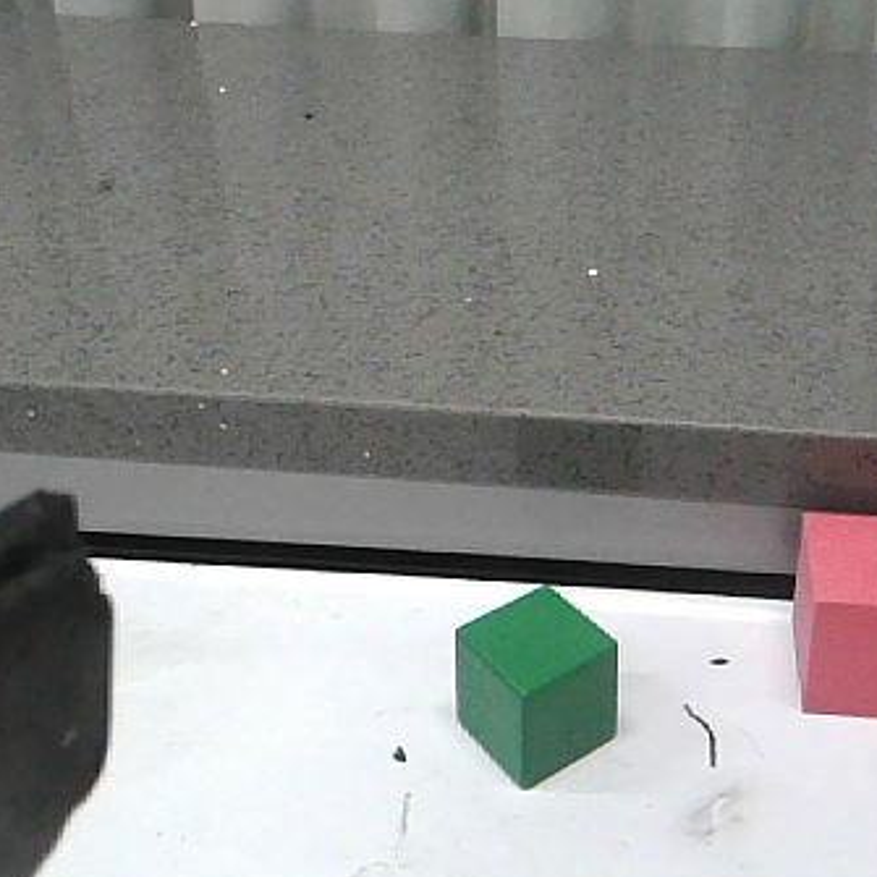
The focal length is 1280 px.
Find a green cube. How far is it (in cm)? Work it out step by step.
Position in the image: (532, 661)
Edge pixels: (463, 726), (612, 638)
Size in the image = √((612 − 463)² + (726 − 638)²) = 173 px
Real size ≈ 7.4 cm
Depth = focal length × real size ÷ size in the image = 1280 × 7.4 ÷ 173 = 54.8 cm
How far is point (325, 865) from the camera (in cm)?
47.6
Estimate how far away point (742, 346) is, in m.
0.637
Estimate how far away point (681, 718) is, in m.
0.544
